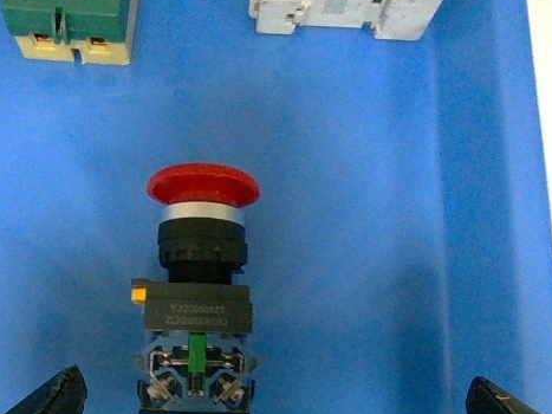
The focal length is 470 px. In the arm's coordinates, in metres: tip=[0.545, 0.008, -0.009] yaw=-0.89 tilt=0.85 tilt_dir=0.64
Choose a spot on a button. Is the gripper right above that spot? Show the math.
Button: pixel (199, 303)
Going straight down, the gripper lands at: (248, 387)
Offset right in the picture ≈ -0.015 m
Offset up in the picture ≈ 0.023 m
Picture right, in the arm's axes = (cos(yaw), sin(yaw)) = (cos(-0.89), sin(-0.89)) = (0.629, -0.777)
Picture up, in the arm's axes = (-sin(yaw), cos(yaw)) = (0.777, 0.629)
Move = offset right × picture right + offset up × picture up = -0.015 × (0.629, -0.777) + 0.023 × (0.777, 0.629) = (0.008, 0.026) m
New position = tip + move = (0.545, 0.008) + (0.008, 0.026) = (0.553, 0.034) m
Length of the move = √(0.008² + 0.026²) = 0.027 m
Lined up (within 0.02 m)? 0.027 ≥ 0.02, so no
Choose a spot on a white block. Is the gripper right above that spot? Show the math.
White block: pixel (350, 6)
Going straight down, the gripper lands at: (248, 387)
Offset right in the picture ≈ 0.043 m
Offset up in the picture ≈ 0.155 m
Picture right, in the arm's axes = (cos(yaw), sin(yaw)) = (cos(-0.89), sin(-0.89)) = (0.629, -0.777)
Picture up, in the arm's axes = (-sin(yaw), cos(yaw)) = (0.777, 0.629)
Move = offset right × picture right + offset up × picture up = 0.043 × (0.629, -0.777) + 0.155 × (0.777, 0.629) = (0.147, 0.064) m
New position = tip + move = (0.545, 0.008) + (0.147, 0.064) = (0.692, 0.072) m
Length of the move = √(0.147² + 0.064²) = 0.160 m
Lined up (within 0.02 m)? 0.160 ≥ 0.02, so no
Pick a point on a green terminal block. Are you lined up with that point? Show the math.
Green terminal block: pixel (70, 18)
Going straight down, the gripper lands at: (248, 387)
Offset right in the picture ≈ -0.065 m
Offset up in the picture ≈ 0.128 m
Picture right, in the arm's axes = (cos(yaw), sin(yaw)) = (cos(-0.89), sin(-0.89)) = (0.629, -0.777)
Picture up, in the arm's axes = (-sin(yaw), cos(yaw)) = (0.777, 0.629)
Move = offset right × picture right + offset up × picture up = -0.065 × (0.629, -0.777) + 0.128 × (0.777, 0.629) = (0.059, 0.131) m
New position = tip + move = (0.545, 0.008) + (0.059, 0.131) = (0.604, 0.139) m
Length of the move = √(0.059² + 0.131²) = 0.144 m
Lined up (within 0.02 m)? 0.144 ≥ 0.02, so no
